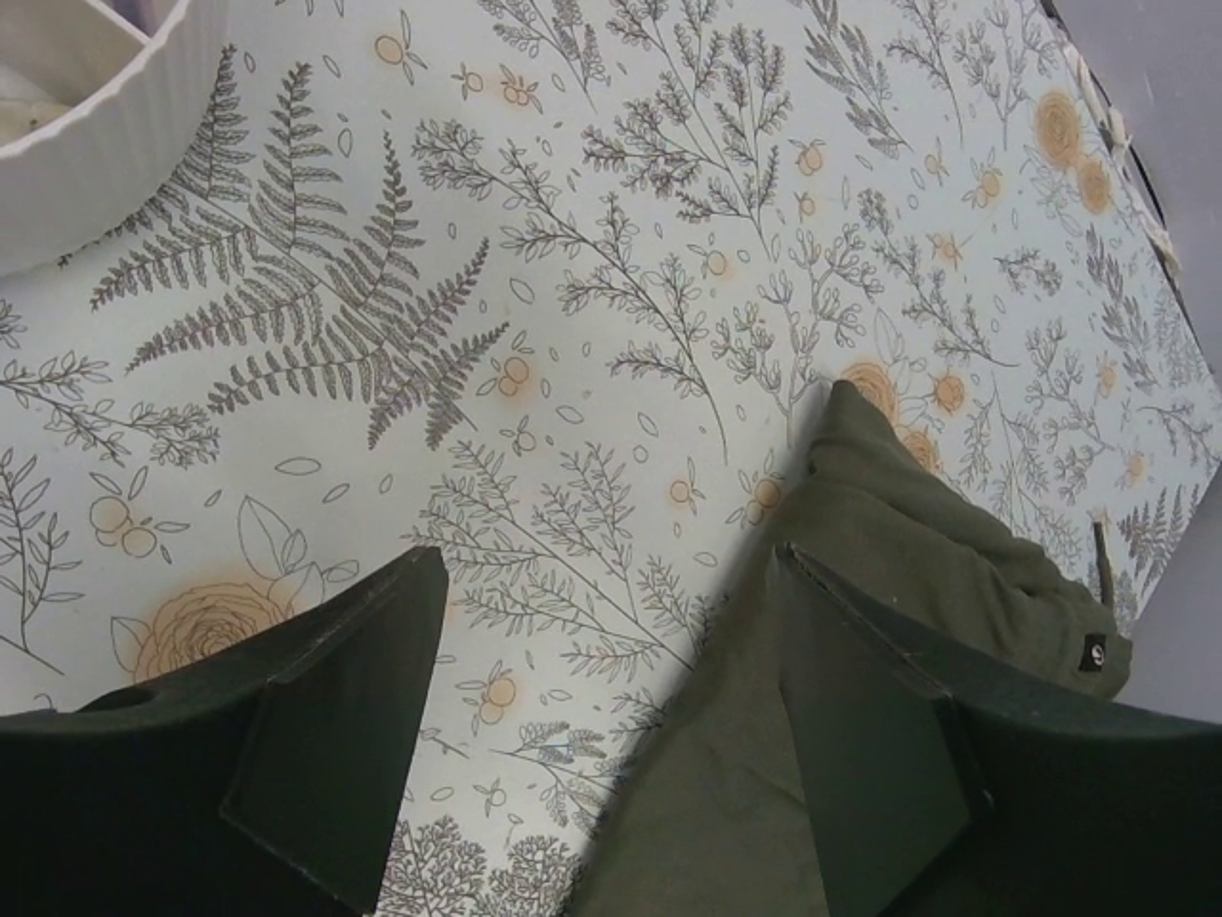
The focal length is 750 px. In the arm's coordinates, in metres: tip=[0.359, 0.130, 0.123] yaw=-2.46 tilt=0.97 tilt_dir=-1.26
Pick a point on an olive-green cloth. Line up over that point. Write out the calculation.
Olive-green cloth: pixel (707, 835)
Going straight down, the gripper lands at: (452, 527)
Gap right in the picture ≈ 0.092 m
Gap up in the picture ≈ -0.116 m
Picture right, in the arm's axes = (cos(yaw), sin(yaw)) = (cos(-2.46), sin(-2.46)) = (-0.777, -0.630)
Picture up, in the arm's axes = (-sin(yaw), cos(yaw)) = (0.630, -0.777)
Move = gap right × picture right + gap up × picture up = 0.092 × (-0.777, -0.630) + (-0.116) × (0.630, -0.777) = (-0.145, 0.032) m
New position = tip + move = (0.359, 0.130) + (-0.145, 0.032) = (0.214, 0.162) m
Length of the move = √((-0.145)² + 0.032²) = 0.148 m
Lined up to begin with (within 0.02 m)? 0.148 ≥ 0.02, so no
